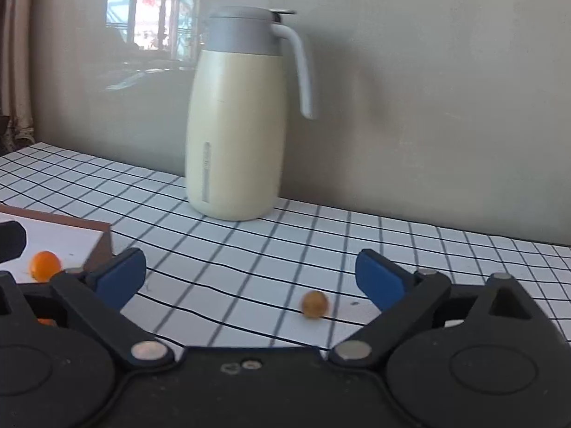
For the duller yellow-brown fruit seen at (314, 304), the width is 2.6 cm.
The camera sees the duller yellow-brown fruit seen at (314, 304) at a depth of 28.7 cm.
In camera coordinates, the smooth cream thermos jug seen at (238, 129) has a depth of 41.3 cm.
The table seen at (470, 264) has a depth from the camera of 37.9 cm.
